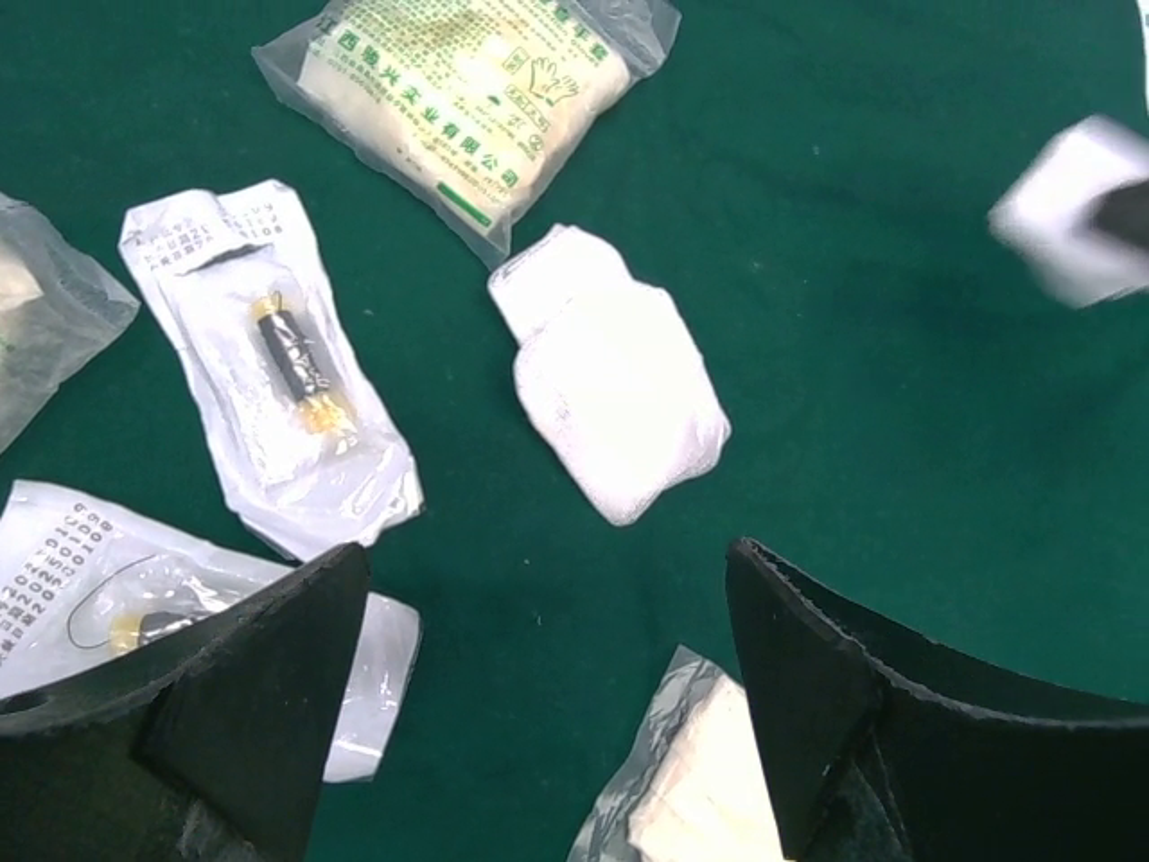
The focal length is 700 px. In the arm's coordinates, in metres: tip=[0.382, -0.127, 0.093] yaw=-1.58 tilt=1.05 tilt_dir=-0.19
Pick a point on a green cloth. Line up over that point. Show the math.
Green cloth: pixel (939, 448)
Where the gripper would land: (482, 555)
Gap right in the image: about 0.190 m
Gap up in the image: about 0.045 m
Image right, in the arm's axes = (cos(yaw), sin(yaw)) = (cos(-1.58), sin(-1.58)) = (-0.009, -1.000)
Image up, in the arm's axes = (-sin(yaw), cos(yaw)) = (1.000, -0.009)
Move = gap right * image right + gap up * image up = 0.190 * (-0.009, -1.000) + 0.045 * (1.000, -0.009) = (0.043, -0.190) m
Goal = tip + move = (0.382, -0.127) + (0.043, -0.190) = (0.425, -0.317) m
Length of the move = sqrt(0.043^2 + (-0.190)^2) = 0.195 m
Lined up to begin with (within 0.02 m)? 0.195 >= 0.02, so no
